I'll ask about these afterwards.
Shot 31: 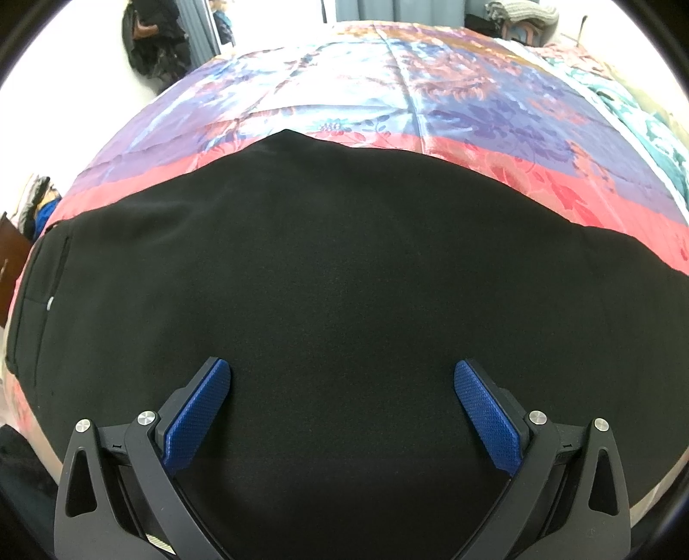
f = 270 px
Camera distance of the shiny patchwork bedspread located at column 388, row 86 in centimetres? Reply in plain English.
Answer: The distance from the camera to the shiny patchwork bedspread located at column 388, row 86 is 27.4 cm.
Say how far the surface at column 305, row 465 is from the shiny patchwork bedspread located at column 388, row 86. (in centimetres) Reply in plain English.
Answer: The estimated distance from the shiny patchwork bedspread located at column 388, row 86 to the surface at column 305, row 465 is 38.7 cm.
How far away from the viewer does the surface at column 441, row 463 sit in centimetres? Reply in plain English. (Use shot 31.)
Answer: The surface at column 441, row 463 sits 7.5 cm from the camera.
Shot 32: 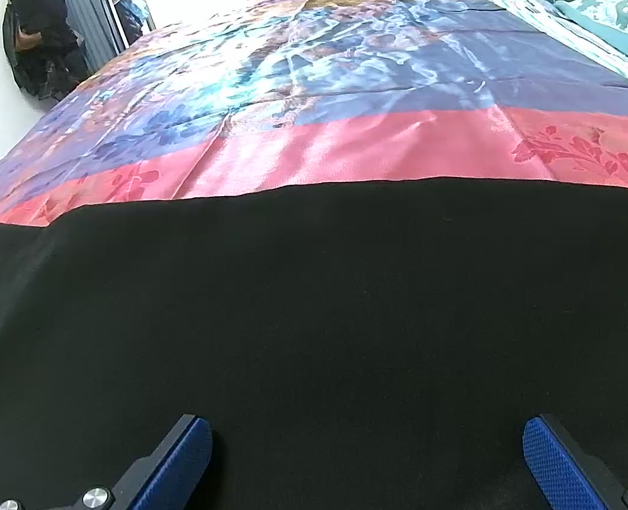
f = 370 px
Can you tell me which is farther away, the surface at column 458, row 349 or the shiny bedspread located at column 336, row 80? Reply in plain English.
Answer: In terms of distance to the camera, between the surface at column 458, row 349 and the shiny bedspread located at column 336, row 80 the larger belongs to the shiny bedspread located at column 336, row 80.
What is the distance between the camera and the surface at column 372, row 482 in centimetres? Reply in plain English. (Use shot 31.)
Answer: Measured from the camera, the surface at column 372, row 482 is 7.4 cm away.
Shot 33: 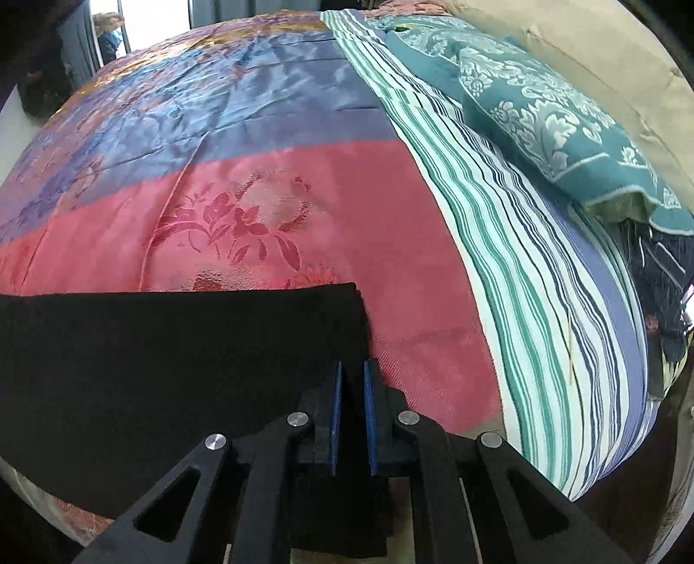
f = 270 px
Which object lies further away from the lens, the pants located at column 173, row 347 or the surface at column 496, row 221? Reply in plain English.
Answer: In terms of distance to the camera, between the pants located at column 173, row 347 and the surface at column 496, row 221 the larger belongs to the surface at column 496, row 221.
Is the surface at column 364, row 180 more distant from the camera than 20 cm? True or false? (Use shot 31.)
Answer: false
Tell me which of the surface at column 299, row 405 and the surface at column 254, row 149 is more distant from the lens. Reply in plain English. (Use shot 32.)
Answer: Given the surface at column 299, row 405 and the surface at column 254, row 149, the farther one from the lens is the surface at column 254, row 149.
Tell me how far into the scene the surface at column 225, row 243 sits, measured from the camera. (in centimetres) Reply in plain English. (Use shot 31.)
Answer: Measured from the camera, the surface at column 225, row 243 is 12.4 cm away.
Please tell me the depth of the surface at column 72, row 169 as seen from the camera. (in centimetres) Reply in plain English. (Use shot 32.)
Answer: The range from the camera to the surface at column 72, row 169 is 35.8 cm.
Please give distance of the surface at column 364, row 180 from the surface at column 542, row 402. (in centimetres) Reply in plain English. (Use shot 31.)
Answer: A string stretched from the surface at column 364, row 180 to the surface at column 542, row 402 would measure 14.0 cm.
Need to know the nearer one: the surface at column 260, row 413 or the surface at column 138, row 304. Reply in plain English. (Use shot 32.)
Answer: Out of the surface at column 260, row 413 and the surface at column 138, row 304, closest to the camera is the surface at column 260, row 413.
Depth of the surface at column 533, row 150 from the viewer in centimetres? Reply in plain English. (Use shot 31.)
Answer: Relative to the camera, the surface at column 533, row 150 sits at a depth of 19.8 cm.
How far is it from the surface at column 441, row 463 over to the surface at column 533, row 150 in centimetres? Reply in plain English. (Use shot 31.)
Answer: Measured in 3D, the distance from the surface at column 441, row 463 to the surface at column 533, row 150 is 29.2 cm.
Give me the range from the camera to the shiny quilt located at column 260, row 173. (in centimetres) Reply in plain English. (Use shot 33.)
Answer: Looking through the camera, the shiny quilt located at column 260, row 173 is about 18.8 cm away.
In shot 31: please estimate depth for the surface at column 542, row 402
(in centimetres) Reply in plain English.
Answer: Along the camera's viewing axis, the surface at column 542, row 402 is 8.0 cm out.
